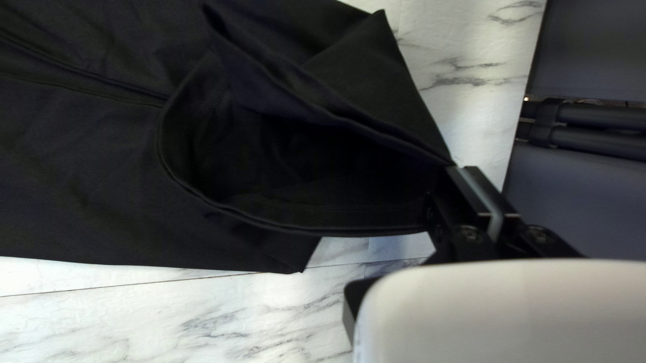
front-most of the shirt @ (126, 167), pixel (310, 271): the shirt @ (126, 167)
